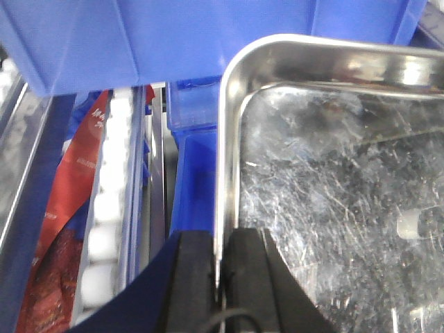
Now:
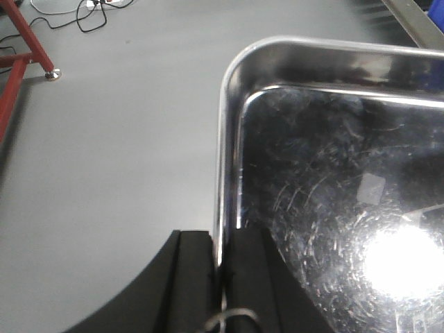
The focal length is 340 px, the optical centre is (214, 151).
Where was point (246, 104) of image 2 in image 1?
[245, 103]
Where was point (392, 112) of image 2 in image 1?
[390, 111]
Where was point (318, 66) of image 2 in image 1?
[317, 66]
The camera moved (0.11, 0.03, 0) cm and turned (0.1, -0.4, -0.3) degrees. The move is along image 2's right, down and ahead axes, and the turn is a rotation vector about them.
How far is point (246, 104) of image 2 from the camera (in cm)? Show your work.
In image 1: (245, 103)
Lens distortion: small
Corrected for the turn = (245, 103) rotated by (-0.1, 0.4, 0.3) degrees = (248, 104)
Parallax in x = 248 - 246 = 2 px, too small to triangulate
Estimated depth ≈ 18.9 cm
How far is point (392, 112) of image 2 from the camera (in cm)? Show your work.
In image 1: (390, 111)
Lens distortion: small
Corrected for the turn = (390, 111) rotated by (-0.1, 0.4, 0.3) degrees = (393, 112)
Parallax in x = 393 - 392 = 1 px, too small to triangulate
Estimated depth ≈ 19.4 cm
